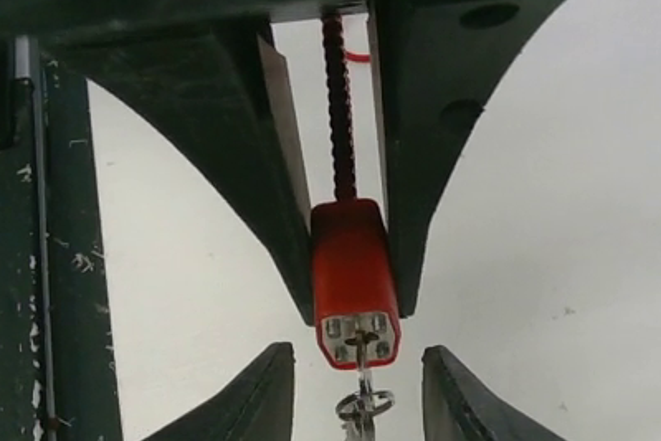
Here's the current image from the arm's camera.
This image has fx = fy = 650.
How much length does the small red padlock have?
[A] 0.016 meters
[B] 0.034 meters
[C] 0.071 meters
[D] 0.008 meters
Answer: [B]
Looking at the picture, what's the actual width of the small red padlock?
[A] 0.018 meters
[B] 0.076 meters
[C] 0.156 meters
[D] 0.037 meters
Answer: [A]
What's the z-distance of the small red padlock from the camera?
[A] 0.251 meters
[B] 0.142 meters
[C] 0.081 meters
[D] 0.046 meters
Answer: [B]
